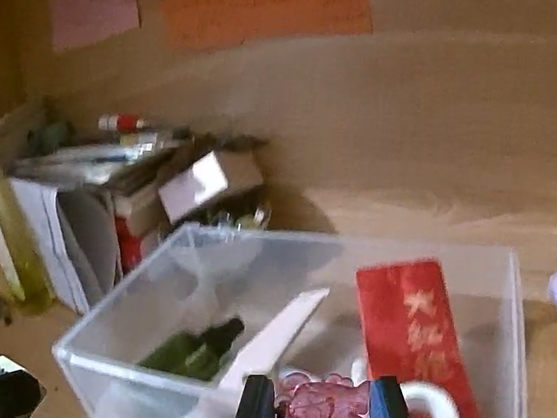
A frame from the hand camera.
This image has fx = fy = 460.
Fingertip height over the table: 5 in
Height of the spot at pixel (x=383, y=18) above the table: 9 in
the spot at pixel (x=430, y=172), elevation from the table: 3 in
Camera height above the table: 9 in
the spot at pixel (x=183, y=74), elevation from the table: 7 in
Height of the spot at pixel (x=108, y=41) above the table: 10 in
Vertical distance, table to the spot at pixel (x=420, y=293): 3 in
